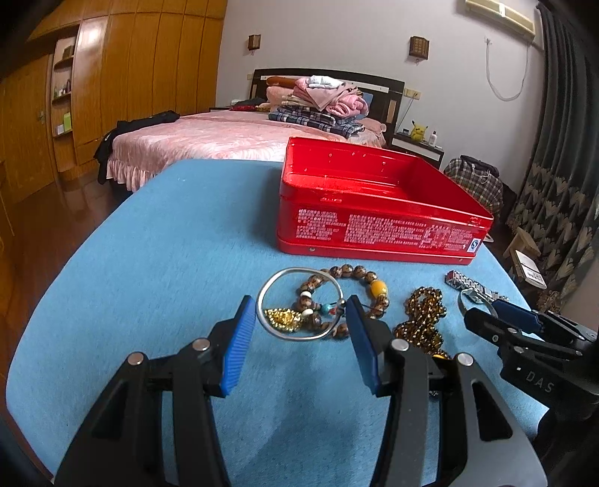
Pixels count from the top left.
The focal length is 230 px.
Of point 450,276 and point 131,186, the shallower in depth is point 450,276.
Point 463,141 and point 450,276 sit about 2.318 m from each other.
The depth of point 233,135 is 0.860 m.
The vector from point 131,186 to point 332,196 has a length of 1.246 m.
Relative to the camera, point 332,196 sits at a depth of 0.178 m.
